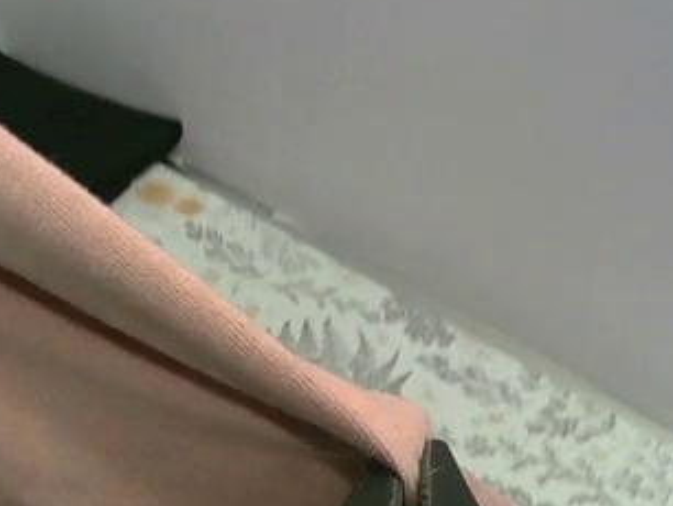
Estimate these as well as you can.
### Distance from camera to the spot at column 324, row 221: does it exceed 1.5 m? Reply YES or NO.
NO.

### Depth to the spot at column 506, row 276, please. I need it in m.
0.790

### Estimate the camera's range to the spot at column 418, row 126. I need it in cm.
76.6

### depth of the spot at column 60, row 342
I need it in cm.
15.6

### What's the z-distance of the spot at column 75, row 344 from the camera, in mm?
155

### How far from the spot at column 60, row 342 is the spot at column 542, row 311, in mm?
674

